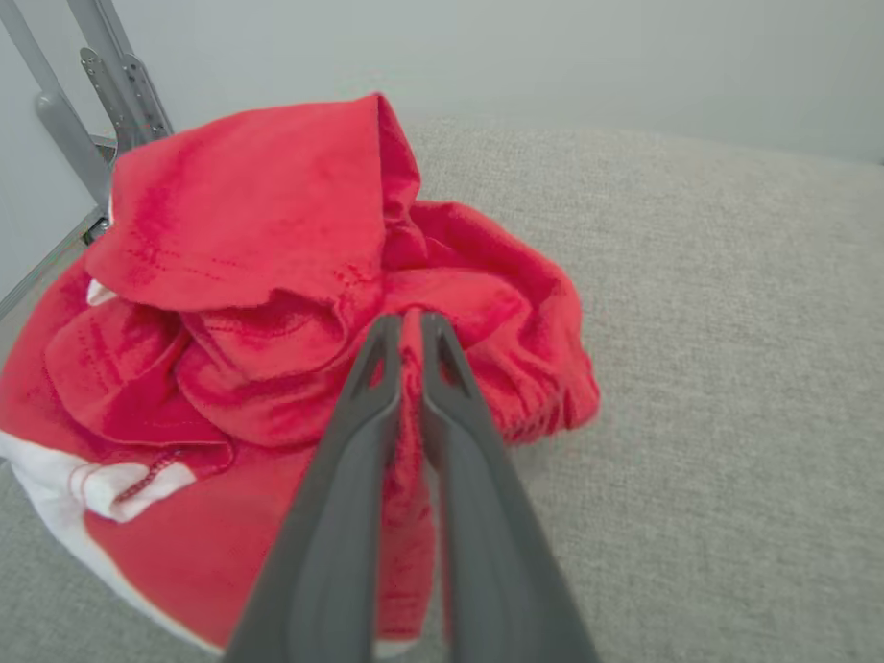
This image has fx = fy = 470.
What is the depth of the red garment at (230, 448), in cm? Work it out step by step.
Physical size ≈ 15.8 cm
Endpoints: (117, 593), (425, 200)
Apparent size = √((425 - 117)² + (593 - 200)²) = 499 px
Depth = focal length · physical size / apparent size = 470 · 15.8 / 499 = 14.9 cm
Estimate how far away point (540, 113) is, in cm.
55.8
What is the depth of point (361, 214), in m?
0.148
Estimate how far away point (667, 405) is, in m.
0.155
